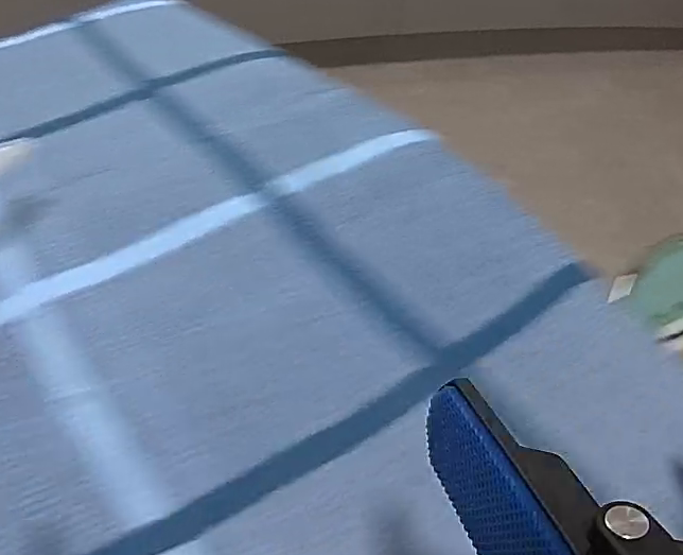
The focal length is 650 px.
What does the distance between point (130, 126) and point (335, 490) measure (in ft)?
0.651

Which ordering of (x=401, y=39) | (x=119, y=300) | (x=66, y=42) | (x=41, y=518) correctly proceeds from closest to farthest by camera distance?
(x=41, y=518)
(x=119, y=300)
(x=66, y=42)
(x=401, y=39)

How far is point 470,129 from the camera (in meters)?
1.153

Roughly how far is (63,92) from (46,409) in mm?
193

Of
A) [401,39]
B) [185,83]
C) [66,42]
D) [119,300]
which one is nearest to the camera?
[119,300]

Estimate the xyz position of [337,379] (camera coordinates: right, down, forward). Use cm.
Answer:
(-0.1, 3.3, 21.2)

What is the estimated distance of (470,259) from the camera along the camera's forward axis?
250 millimetres

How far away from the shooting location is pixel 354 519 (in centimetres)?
18.1

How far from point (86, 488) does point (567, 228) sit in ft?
3.100

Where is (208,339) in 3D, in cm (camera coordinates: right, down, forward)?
(-4.4, 2.1, 21.8)

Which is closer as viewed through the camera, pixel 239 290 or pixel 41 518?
pixel 41 518

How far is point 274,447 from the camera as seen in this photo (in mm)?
194

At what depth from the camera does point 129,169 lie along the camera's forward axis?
271 mm

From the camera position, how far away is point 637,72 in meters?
1.348

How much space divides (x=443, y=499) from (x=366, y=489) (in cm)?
2.3

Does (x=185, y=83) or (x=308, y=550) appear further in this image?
(x=185, y=83)

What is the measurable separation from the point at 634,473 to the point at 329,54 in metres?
1.135

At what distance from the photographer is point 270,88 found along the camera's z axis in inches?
12.68

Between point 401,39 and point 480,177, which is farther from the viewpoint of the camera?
point 401,39

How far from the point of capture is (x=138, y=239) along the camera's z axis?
245mm

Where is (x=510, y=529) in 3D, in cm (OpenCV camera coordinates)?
(2.7, 3.7, 9.0)

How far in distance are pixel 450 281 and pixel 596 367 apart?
6.3 centimetres

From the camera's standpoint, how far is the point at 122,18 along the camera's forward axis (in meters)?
0.372
